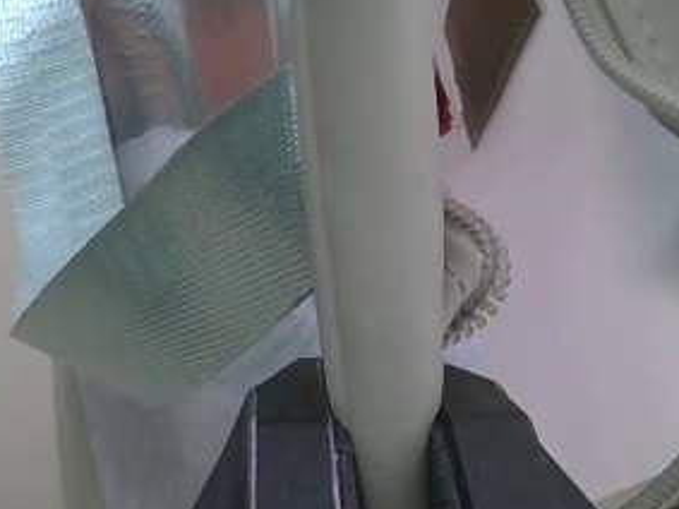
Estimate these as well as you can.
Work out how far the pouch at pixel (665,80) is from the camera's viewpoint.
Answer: 10.6 cm
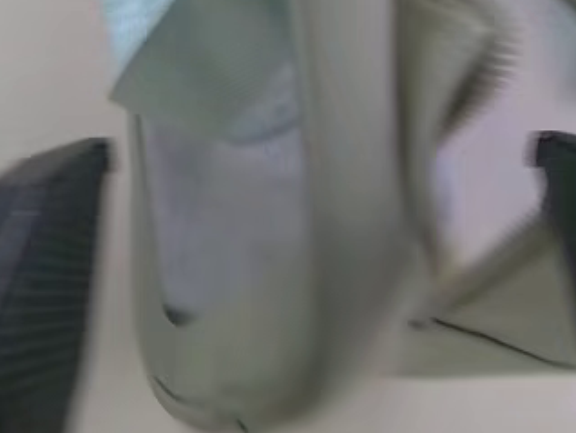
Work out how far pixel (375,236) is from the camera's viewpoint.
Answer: 8.3 cm
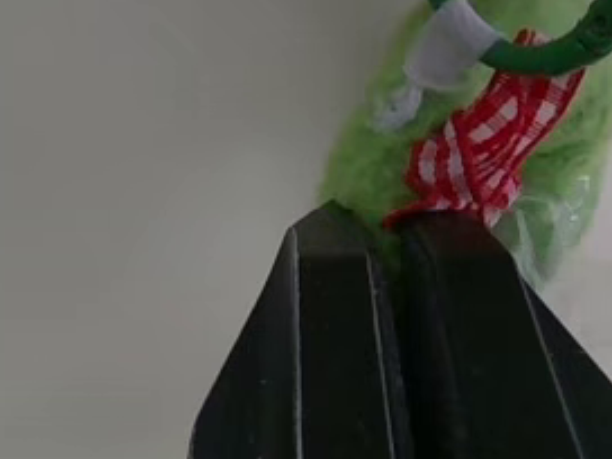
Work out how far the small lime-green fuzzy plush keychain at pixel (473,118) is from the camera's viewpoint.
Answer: 9.2 cm
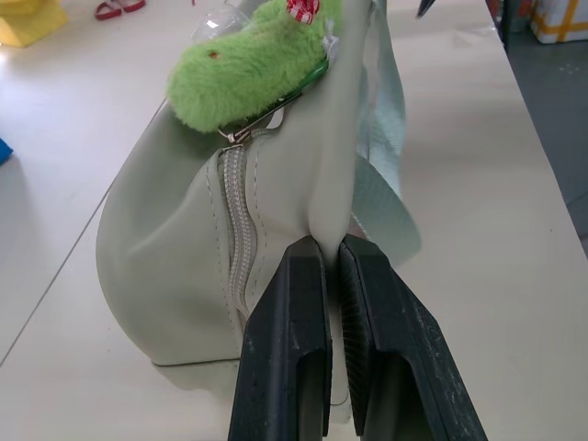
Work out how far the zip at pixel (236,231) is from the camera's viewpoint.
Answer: 11.0 cm
